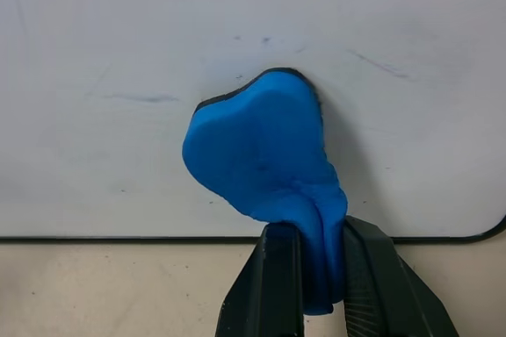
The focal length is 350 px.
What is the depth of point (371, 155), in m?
0.103
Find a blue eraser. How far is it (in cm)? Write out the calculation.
Pixel: (255, 141)
Endpoints: (232, 92), (336, 302)
Size in the image = √((336 − 232)² + (302 − 92)²) = 234 px
Real size ≈ 5.9 cm
Depth = focal length × real size / size in the image = 350 × 5.9 / 234 = 8.8 cm
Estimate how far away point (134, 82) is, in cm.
8.7
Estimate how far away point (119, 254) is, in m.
0.147
